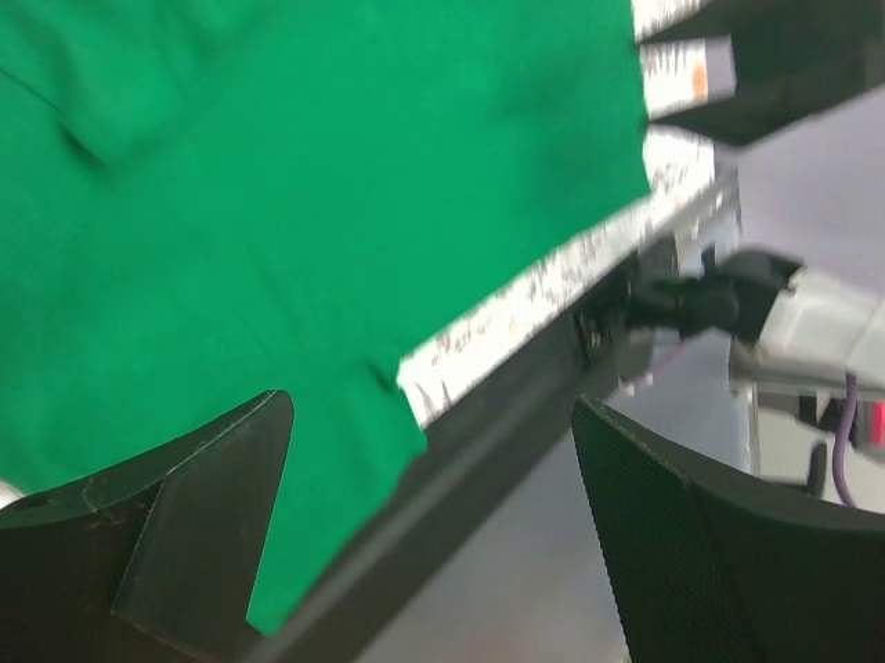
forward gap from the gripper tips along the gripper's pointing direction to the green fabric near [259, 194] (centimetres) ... 16.7
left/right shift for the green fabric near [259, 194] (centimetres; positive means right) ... -9.4
